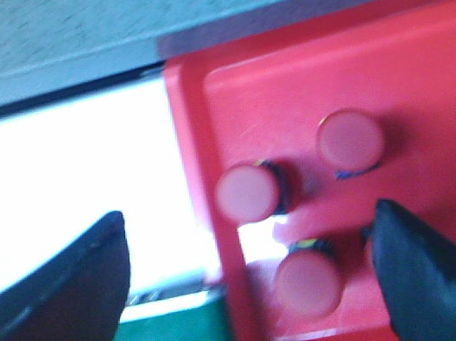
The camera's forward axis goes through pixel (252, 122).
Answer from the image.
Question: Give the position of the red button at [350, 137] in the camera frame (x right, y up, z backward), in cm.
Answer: (5.5, -0.9, -23.6)

